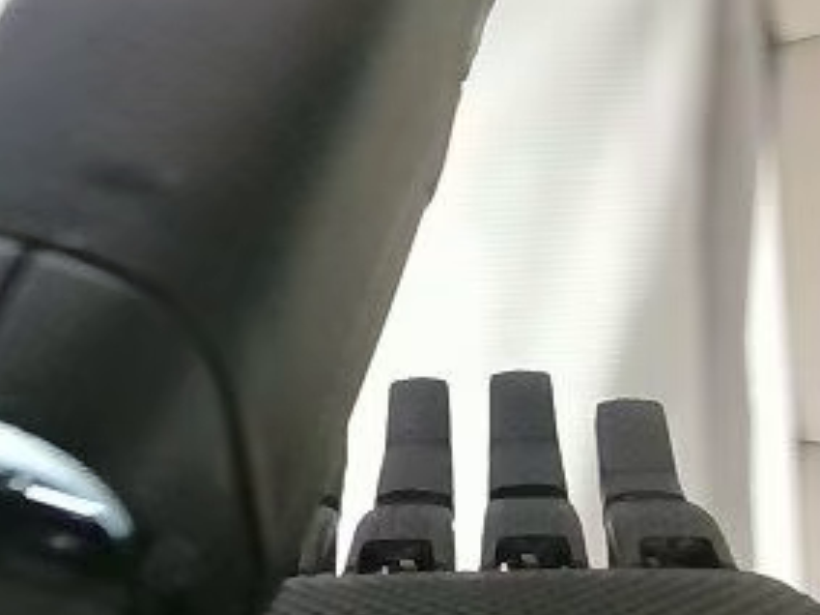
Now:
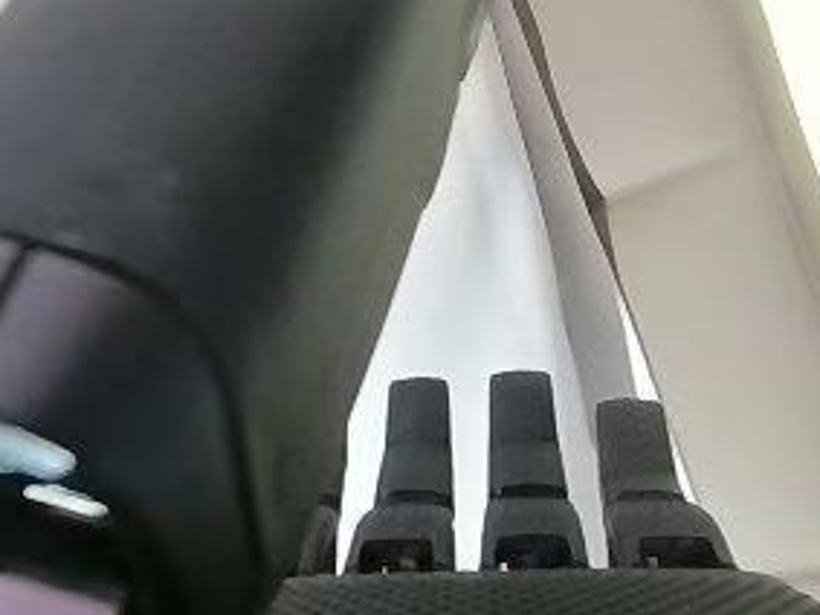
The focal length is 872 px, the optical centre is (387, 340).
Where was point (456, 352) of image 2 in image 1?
[574, 135]
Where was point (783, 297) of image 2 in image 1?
out of view
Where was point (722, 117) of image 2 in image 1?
out of view
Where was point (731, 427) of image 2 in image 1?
out of view
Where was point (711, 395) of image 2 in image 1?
out of view
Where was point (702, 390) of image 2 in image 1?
out of view
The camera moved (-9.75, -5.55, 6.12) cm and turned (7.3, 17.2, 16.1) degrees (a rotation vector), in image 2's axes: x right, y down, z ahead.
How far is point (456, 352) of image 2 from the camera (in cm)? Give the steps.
Match in image 1: (574, 135)
Lens distortion: small
Without the rotation = (574, 135) rotated by (-7.3, -17.2, -16.1) degrees = (264, 244)
Disparity in x = 264 - 456 = -192 px
Pixels from centre = 264 - 387 = -123 px
Depth = (focal length * move right - pixels from centre * move ahead) / disparity = (872 * (-9.75) - (-123) * 6.12) / (-192) = (-8502 - (-752.76)) / (-192) = -7749.24 / (-192) = 40.4 cm
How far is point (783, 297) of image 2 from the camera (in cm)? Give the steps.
Match in image 1: out of view, so can't triangulate
Estimated depth: about 46.7 cm
